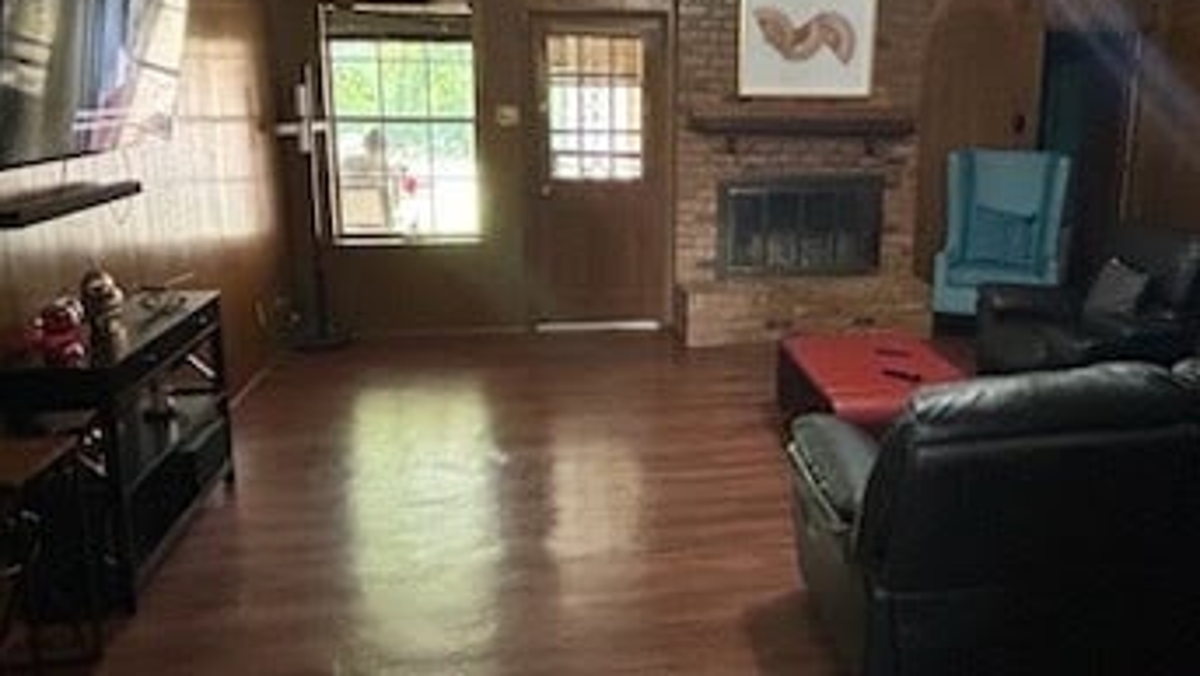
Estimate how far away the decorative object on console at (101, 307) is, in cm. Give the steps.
Endpoints: (95, 267), (113, 358)
Real span ≈ 28.1 cm
Apparent span = √((113 − 95)² + (358 − 267)²) = 93 px
Focal length ≈ 930 px
Distance = focal length × real span ÷ apparent span = 930 × 28.1 ÷ 93 = 281.0 cm
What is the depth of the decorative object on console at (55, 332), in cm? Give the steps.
Endpoints: (60, 297), (60, 366)
Real span ≈ 19.2 cm
Apparent span = 366 − 297 = 69 px
Distance = focal length × real span ÷ apparent span = 930 × 19.2 ÷ 69 = 258.8 cm
